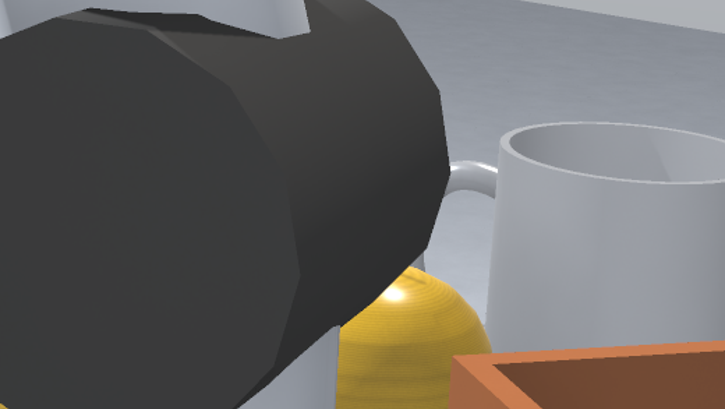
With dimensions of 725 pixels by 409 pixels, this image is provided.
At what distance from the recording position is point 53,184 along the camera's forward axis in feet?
1.02

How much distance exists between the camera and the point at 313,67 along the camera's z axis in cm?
32.5

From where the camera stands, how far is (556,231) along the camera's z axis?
1.980ft

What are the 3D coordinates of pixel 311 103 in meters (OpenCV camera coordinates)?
(-0.008, -0.016, 0.317)

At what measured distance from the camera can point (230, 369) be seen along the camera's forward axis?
0.31m

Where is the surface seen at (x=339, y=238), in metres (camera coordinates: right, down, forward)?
(-0.004, 0.005, 0.315)

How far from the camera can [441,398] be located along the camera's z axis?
0.56 m

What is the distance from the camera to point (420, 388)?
55.3 centimetres

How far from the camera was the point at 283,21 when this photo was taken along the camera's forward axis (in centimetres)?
32.8

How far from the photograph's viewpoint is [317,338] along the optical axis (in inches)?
13.13

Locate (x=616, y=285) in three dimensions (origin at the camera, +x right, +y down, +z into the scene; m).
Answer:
(0.078, 0.025, 0.599)

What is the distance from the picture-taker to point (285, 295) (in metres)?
0.30
